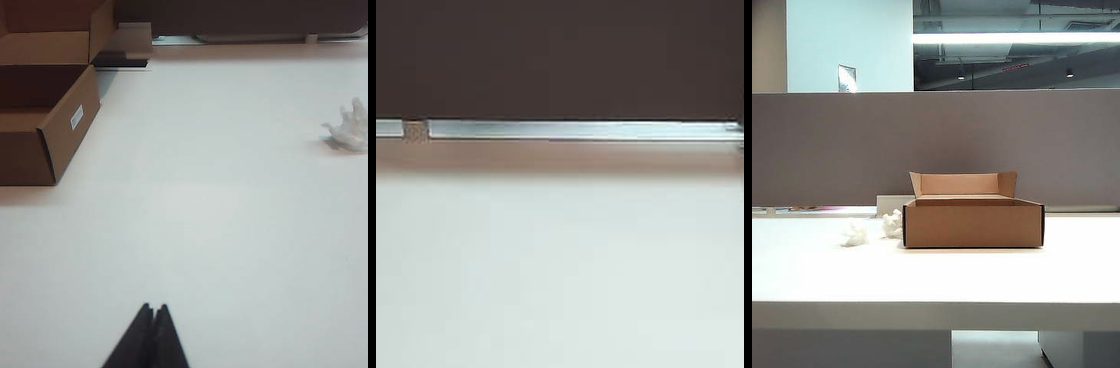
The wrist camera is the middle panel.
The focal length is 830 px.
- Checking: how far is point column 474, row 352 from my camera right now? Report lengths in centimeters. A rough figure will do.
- It's roughly 46 cm from the lens.
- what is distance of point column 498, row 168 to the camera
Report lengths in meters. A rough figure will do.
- Looks like 0.74 m.
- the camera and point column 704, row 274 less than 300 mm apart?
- no
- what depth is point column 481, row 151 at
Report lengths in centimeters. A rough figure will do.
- That's 79 cm.
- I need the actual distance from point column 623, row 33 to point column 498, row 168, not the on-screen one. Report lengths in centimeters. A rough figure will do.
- 16 cm
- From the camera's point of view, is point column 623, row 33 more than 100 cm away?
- no
